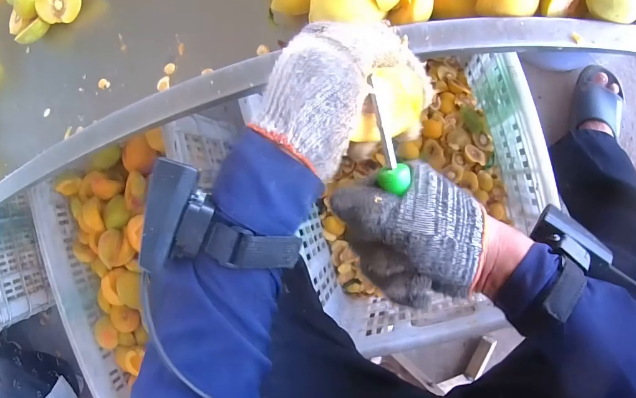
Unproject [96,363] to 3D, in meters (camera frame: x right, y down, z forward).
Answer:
(-0.438, 0.291, 0.604)

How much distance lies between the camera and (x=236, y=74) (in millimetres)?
303

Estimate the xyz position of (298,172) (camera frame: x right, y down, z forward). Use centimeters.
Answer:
(-1.2, -1.6, 22.8)

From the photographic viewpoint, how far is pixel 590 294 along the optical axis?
0.219 metres

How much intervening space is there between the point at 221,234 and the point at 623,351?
284 mm

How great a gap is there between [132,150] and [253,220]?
480 millimetres

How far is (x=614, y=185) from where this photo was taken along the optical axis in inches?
15.45

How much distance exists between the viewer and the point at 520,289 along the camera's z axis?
0.236 m

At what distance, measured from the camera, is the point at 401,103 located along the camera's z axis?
241 mm

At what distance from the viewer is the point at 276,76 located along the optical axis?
0.215 meters

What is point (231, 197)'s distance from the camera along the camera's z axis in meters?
0.221

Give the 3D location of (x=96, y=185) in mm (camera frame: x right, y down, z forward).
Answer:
(-385, -42, 594)

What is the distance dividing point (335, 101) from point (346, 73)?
0.055 ft

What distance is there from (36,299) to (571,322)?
1101mm

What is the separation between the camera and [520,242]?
244 mm

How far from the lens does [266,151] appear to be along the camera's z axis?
0.219 meters
